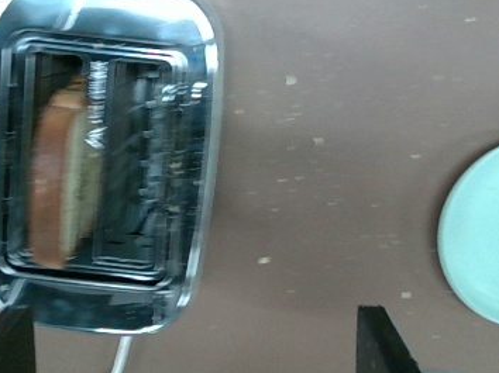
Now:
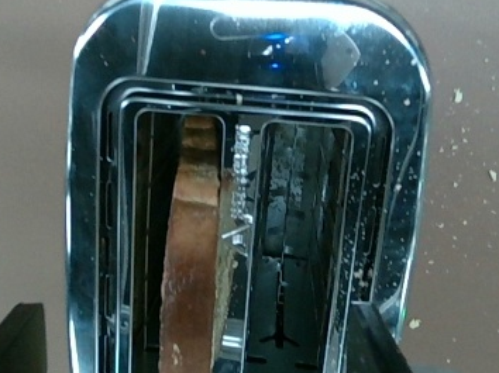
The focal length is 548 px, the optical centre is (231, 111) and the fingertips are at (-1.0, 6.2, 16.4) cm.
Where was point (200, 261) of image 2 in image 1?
[58, 131]
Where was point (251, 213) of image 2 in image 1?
[106, 122]
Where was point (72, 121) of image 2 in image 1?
out of view
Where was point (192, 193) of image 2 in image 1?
[61, 102]
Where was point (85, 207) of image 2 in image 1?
out of view
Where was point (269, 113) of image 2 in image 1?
[117, 54]
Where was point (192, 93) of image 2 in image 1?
[69, 41]
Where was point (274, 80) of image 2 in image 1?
[118, 33]
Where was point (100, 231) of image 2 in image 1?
[3, 134]
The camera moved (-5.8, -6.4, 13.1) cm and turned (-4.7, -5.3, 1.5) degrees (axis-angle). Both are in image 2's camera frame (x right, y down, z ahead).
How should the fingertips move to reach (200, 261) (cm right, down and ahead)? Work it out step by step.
In image 1: (58, 131)
Lens distortion: small
Without the rotation = (58, 131) rotated by (4.7, 5.3, -1.5) degrees = (112, 90)
Parallax in y = 90 − 261 = -171 px
Pixels from centre = 90 − 111 = -21 px
Depth = (focal length × move down − pixels from centre × move ahead) ÷ parallax = (548 × (-6.4) − (-21) × 13.1) ÷ (-171) = (-3507.2 − (-275.1)) ÷ (-171) = -3232.1 ÷ (-171) = 18.9 cm
Right of the camera = (x − centre x) × depth ÷ focal length = (200 − 231) × 18.9 ÷ 548 = -1.1 cm
Down from the camera = (y − centre y) × depth ÷ focal length = (261 − 111) × 18.9 ÷ 548 = 5.2 cm
Offset = (right, down, depth) − fingertips = (-1.1, 5.2, 18.9) − (-1.0, 6.2, 16.4) = (-0.1, -1.0, 2.5) cm
Between the fingers? no
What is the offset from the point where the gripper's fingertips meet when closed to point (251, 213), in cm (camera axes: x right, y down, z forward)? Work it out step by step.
In image 1: (106, 122)
Lens distortion: small
Without the rotation = (106, 122) rotated by (4.7, 5.3, -1.5) degrees = (158, 80)
Parallax in y = 80 − 213 = -133 px
Pixels from centre = 80 − 111 = -31 px
Depth = (focal length × move down − pixels from centre × move ahead) ÷ parallax = (548 × (-6.4) − (-31) × 13.1) ÷ (-133) = (-3507.2 − (-406.1)) ÷ (-133) = -3101.1 ÷ (-133) = 23.3 cm
Right of the camera = (x − centre x) × depth ÷ focal length = (251 − 231) × 23.3 ÷ 548 = 0.9 cm
Down from the camera = (y − centre y) × depth ÷ focal length = (213 − 111) × 23.3 ÷ 548 = 4.3 cm
Offset = (right, down, depth) − fingertips = (0.9, 4.3, 23.3) − (-1.0, 6.2, 16.4) = (1.9, -1.9, 6.9) cm
Between the fingers? no
